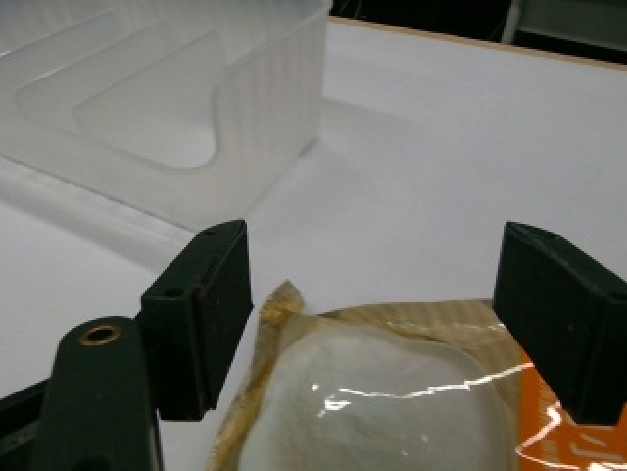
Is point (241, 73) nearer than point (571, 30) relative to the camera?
Yes

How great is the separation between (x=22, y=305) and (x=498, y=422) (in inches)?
8.89

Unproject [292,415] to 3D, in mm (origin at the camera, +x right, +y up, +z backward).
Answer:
(-7, -60, -142)

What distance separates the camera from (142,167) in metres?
0.216

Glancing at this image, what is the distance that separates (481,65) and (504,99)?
61 millimetres

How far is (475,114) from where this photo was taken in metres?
0.324

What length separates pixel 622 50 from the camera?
4.547ft

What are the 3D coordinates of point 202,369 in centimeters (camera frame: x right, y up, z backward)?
(-1.9, -2.3, -7.5)

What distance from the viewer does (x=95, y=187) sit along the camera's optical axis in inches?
10.51

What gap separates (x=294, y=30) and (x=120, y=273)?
6.19 inches

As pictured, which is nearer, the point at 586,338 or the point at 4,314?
the point at 586,338

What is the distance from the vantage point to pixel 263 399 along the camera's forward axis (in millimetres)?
152

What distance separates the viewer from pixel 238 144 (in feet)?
0.701

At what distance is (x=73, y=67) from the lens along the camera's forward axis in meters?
0.270

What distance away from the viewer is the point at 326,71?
1.261 feet

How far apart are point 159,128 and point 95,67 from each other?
0.055 m

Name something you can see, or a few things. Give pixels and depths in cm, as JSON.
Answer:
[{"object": "bin", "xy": [147, 108], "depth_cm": 27.4}, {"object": "packet", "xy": [383, 391], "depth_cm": 14.5}]

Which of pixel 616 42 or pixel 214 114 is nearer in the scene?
pixel 214 114
